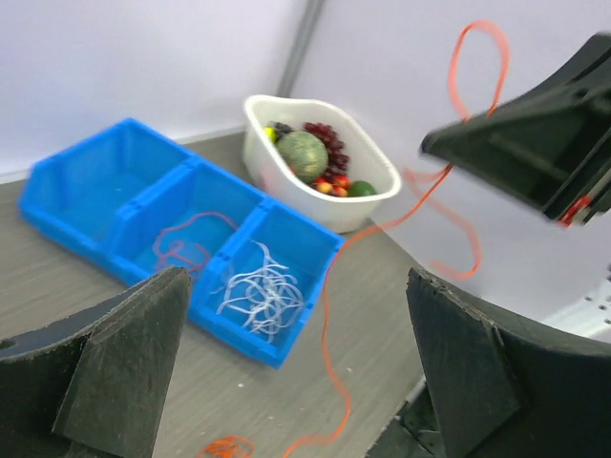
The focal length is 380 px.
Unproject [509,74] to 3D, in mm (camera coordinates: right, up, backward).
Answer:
(371, 286, -678)

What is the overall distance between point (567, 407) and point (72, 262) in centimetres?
65.0

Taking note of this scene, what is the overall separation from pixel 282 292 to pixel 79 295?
314mm

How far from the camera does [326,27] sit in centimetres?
88.5

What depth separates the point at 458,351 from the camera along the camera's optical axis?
3.99 inches

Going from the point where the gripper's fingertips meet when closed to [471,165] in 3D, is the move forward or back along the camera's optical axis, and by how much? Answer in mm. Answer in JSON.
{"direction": "forward", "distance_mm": 70}

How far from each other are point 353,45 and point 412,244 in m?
0.484

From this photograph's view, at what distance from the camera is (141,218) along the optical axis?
56.6 centimetres

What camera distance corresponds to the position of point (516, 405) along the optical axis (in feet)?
0.245

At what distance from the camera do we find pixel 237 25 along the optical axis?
783 mm

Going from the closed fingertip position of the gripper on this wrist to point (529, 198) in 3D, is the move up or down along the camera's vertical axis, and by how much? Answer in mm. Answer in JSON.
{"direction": "up", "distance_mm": 38}

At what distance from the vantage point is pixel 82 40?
593mm

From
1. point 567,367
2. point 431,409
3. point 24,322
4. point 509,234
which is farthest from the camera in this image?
point 509,234

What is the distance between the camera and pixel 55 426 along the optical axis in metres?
0.068

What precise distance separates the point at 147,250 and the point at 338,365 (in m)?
0.373

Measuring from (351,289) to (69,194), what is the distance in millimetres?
531

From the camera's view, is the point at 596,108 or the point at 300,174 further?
the point at 300,174

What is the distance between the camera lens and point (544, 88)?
0.216m

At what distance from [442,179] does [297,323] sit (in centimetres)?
49.9

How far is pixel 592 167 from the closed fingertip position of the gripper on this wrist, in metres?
0.175

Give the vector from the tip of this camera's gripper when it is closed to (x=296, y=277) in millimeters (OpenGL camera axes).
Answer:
(-16, -69, -558)

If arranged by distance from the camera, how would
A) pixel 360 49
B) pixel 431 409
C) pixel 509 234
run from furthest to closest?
pixel 360 49, pixel 509 234, pixel 431 409

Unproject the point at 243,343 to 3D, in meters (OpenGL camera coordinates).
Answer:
(-0.090, -0.163, -0.540)

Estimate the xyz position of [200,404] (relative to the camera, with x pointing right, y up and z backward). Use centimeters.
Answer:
(-14.3, -23.5, -50.5)

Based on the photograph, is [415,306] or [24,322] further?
[24,322]

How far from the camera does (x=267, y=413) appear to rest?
52.7 centimetres

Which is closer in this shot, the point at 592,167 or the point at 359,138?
the point at 592,167
